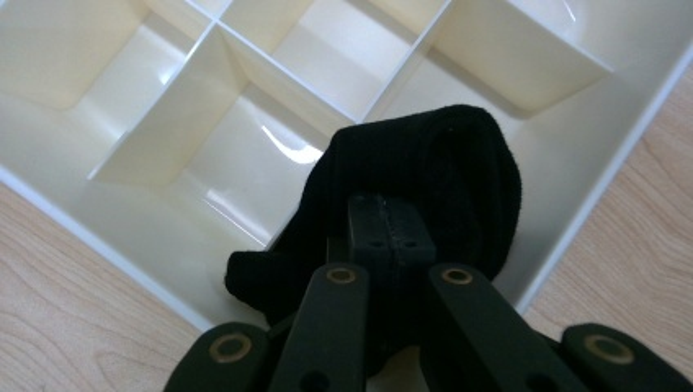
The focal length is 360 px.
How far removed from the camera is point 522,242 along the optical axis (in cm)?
8.4

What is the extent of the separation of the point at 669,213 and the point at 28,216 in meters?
0.289

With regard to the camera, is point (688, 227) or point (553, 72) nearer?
point (553, 72)

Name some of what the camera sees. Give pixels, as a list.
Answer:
- black cloth (456, 164)

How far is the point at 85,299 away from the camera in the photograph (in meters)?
0.154

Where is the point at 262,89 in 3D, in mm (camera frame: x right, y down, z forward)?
(-37, -49, 160)

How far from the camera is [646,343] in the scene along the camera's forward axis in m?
0.158

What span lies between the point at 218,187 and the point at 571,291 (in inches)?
6.49

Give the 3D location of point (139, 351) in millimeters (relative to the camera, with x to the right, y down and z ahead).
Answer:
(-89, 67, 153)

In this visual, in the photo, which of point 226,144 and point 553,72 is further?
point 226,144

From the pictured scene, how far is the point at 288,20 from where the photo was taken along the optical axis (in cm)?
15.7

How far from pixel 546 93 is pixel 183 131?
145mm

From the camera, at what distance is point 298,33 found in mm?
163

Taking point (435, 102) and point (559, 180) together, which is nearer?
point (559, 180)

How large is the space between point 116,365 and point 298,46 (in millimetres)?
162

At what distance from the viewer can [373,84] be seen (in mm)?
162

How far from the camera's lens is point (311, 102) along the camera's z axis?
0.124 meters

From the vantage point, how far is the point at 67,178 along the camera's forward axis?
0.326 feet
